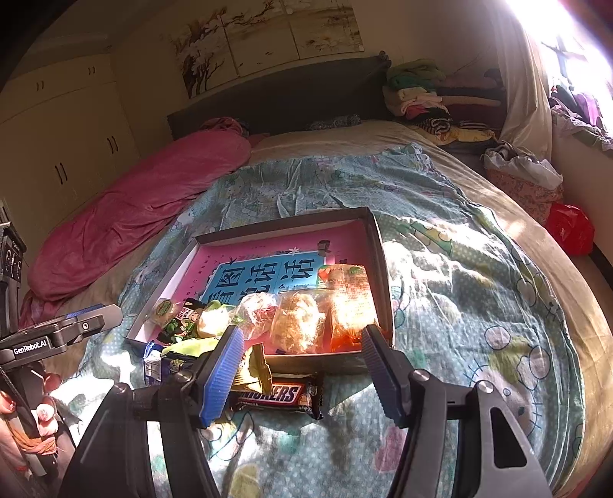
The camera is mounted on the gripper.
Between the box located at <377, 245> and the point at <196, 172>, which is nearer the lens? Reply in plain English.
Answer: Comparing the point at <196, 172> and the box located at <377, 245>, the smaller distance from the camera belongs to the box located at <377, 245>.
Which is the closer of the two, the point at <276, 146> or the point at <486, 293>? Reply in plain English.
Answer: Between the point at <276, 146> and the point at <486, 293>, the one more in the foreground is the point at <486, 293>.
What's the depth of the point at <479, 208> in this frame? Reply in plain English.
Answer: Along the camera's viewing axis, the point at <479, 208> is 28.9 cm out.
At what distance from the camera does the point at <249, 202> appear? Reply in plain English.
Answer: The estimated depth of the point at <249, 202> from the camera is 53.4 cm.
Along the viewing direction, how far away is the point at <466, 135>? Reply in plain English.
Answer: The estimated depth of the point at <466, 135> from the camera is 106.6 cm.
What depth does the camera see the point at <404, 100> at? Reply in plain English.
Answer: Relative to the camera, the point at <404, 100> sits at a depth of 117.6 cm.
